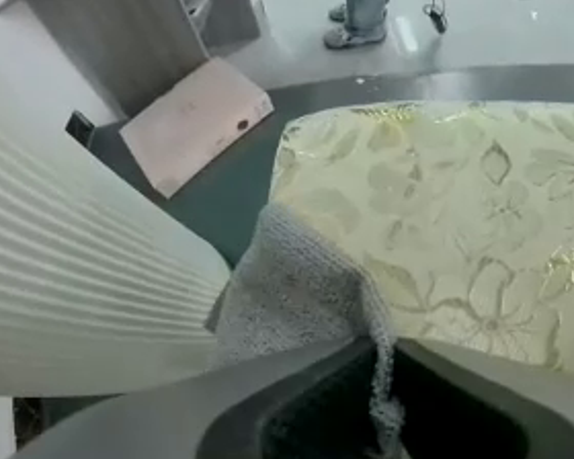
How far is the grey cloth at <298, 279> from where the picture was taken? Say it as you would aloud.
five inches
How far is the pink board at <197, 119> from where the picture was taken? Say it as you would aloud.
twenty-eight inches
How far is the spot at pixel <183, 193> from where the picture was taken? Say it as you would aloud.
twenty-eight inches
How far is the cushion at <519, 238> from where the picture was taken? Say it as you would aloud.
four inches
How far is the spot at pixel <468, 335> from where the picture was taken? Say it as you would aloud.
four inches
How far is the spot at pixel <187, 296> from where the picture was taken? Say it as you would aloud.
eighteen inches
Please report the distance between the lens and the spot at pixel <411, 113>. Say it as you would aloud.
six inches
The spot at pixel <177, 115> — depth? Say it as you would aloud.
twenty-nine inches
